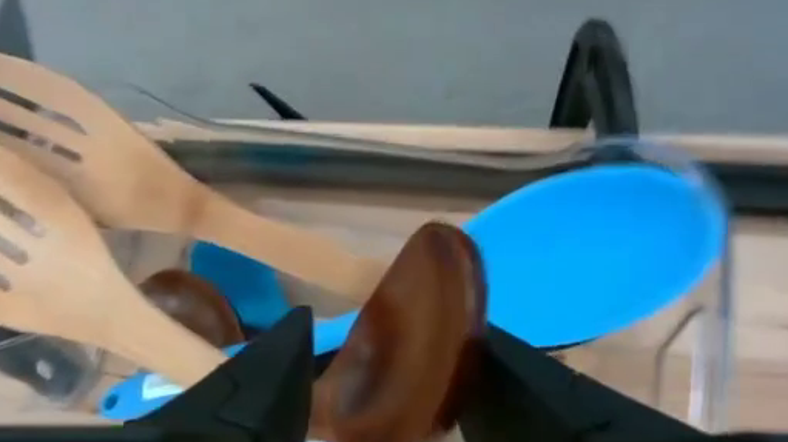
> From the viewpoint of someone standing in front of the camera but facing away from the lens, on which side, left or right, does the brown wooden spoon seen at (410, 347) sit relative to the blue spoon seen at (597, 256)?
Left
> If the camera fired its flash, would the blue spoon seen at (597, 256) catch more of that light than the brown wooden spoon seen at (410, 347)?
No
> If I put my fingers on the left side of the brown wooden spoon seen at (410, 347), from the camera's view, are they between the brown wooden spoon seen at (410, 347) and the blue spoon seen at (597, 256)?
No
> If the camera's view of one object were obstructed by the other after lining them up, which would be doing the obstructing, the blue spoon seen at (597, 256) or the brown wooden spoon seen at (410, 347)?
The brown wooden spoon
